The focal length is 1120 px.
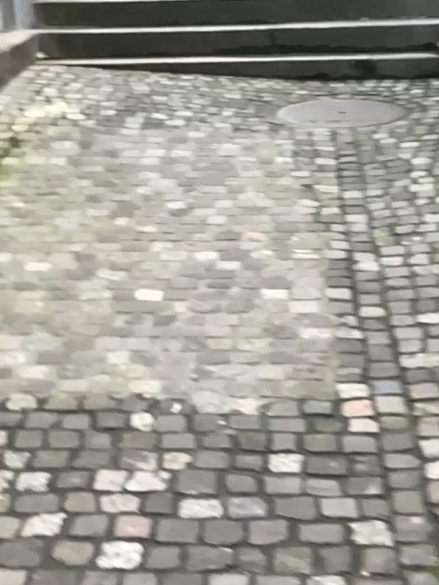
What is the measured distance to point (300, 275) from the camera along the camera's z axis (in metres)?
3.96

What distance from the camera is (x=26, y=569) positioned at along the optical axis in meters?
2.35

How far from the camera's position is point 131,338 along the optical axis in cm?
348

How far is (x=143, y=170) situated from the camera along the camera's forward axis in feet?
16.7

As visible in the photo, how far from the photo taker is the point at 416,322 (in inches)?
140

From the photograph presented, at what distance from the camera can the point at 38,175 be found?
5.10 metres

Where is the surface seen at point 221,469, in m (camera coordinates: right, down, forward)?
(0.01, 0.44, 2.74)

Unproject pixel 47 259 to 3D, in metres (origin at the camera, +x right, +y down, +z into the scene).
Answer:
(-0.62, -0.12, 4.13)

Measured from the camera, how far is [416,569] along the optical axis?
2358 mm

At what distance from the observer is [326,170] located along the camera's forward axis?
495 cm

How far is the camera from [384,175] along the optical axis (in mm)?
4841

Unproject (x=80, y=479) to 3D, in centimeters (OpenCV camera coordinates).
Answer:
(-34, 45, 269)
